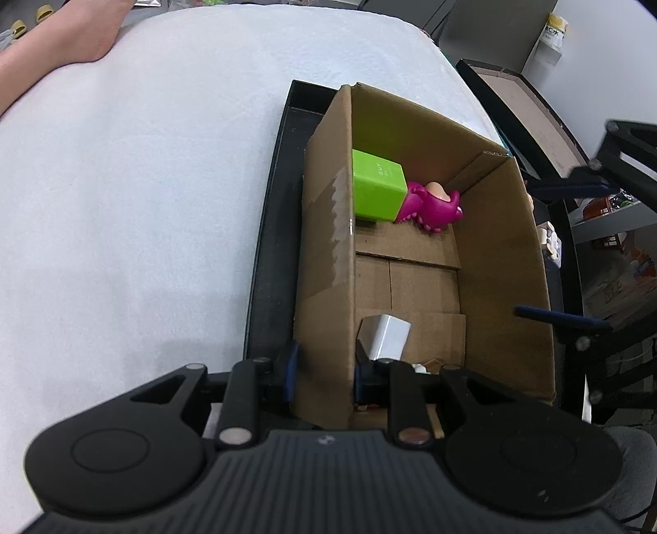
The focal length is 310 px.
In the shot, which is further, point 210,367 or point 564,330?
point 210,367

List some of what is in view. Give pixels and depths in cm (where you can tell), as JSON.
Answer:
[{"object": "green block", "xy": [377, 185], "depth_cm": 20.9}, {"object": "white charger", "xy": [388, 335], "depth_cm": 18.7}, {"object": "open cardboard box", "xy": [324, 229], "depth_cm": 15.8}, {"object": "black tray", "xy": [267, 229]}, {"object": "table", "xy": [123, 205], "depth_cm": 20.2}]

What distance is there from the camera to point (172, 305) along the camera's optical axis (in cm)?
19.8

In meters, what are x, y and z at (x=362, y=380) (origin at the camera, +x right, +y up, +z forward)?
(0.014, -0.039, 0.107)

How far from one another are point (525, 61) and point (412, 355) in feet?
3.231

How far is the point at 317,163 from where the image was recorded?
18.3 centimetres

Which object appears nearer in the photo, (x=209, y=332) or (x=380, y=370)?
(x=380, y=370)

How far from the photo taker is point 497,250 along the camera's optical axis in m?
0.229

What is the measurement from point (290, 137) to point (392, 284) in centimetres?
16.4

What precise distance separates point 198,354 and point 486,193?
0.891 ft

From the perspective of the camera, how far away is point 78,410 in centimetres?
15.2

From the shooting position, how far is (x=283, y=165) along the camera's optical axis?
0.835 feet

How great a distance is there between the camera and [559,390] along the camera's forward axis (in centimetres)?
30.4

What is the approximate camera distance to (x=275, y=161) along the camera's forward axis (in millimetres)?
237

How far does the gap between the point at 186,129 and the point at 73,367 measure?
22.2 centimetres

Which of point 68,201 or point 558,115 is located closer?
point 68,201

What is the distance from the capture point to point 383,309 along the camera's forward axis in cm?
23.9

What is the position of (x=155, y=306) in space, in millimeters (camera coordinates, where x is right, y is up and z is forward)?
(-120, -22, 193)
